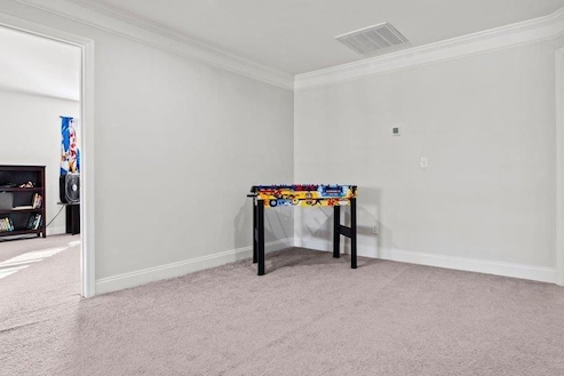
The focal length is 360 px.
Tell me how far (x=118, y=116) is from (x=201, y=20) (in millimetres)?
1118

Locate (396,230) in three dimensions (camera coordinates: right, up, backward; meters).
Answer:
(1.32, -0.48, -4.09)

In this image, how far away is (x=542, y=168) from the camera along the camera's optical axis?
10.1 feet

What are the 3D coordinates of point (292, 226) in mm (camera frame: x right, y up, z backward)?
(156, -534, -5074)

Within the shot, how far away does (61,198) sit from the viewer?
6.81 metres

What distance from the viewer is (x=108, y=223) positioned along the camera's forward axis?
319cm

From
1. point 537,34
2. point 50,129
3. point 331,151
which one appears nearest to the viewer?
point 537,34

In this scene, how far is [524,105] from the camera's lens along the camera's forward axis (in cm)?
316

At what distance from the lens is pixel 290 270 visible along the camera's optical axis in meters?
3.77

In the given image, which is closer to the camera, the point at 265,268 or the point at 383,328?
the point at 383,328

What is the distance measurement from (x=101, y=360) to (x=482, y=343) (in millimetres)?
2070

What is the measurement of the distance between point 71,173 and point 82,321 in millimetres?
5092

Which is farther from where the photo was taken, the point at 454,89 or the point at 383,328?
the point at 454,89

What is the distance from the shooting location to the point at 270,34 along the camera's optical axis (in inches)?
140

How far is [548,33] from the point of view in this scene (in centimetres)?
296

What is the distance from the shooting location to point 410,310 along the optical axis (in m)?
2.56

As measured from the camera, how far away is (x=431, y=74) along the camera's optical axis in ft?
12.3

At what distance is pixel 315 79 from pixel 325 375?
12.5 ft

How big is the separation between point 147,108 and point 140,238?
1187 mm

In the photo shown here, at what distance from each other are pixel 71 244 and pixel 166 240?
9.76 feet

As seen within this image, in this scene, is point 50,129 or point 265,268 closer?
point 265,268

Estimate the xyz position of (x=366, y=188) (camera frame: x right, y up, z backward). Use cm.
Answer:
(104, 0, -434)

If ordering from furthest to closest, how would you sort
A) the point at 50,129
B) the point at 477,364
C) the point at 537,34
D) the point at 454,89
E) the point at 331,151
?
the point at 50,129
the point at 331,151
the point at 454,89
the point at 537,34
the point at 477,364
